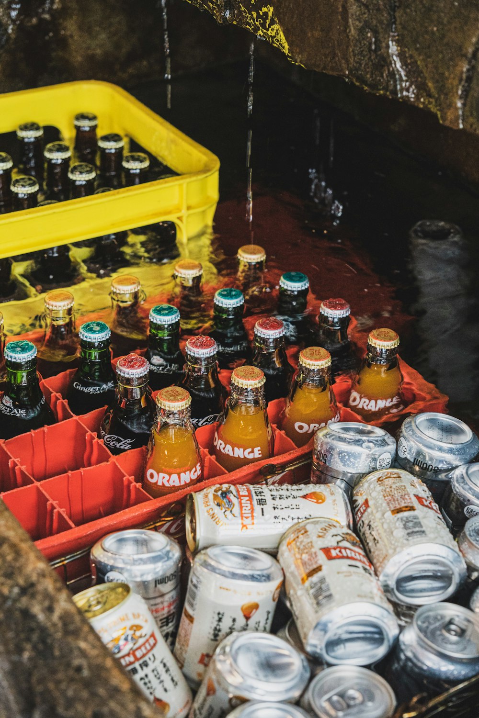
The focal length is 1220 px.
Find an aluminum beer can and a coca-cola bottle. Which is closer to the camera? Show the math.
Aluminum beer can: at (258, 512), depth: about 90.1 cm
Coca-cola bottle: at (129, 407), depth: about 107.5 cm
Compare the depths: 90.1 < 107.5
Closer: aluminum beer can
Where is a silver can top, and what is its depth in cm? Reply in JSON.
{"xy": [136, 554], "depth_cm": 86.4}
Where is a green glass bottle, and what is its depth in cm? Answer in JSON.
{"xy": [93, 370], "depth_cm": 112.5}
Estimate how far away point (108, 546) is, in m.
0.87
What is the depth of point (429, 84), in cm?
84.3
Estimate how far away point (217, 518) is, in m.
0.89
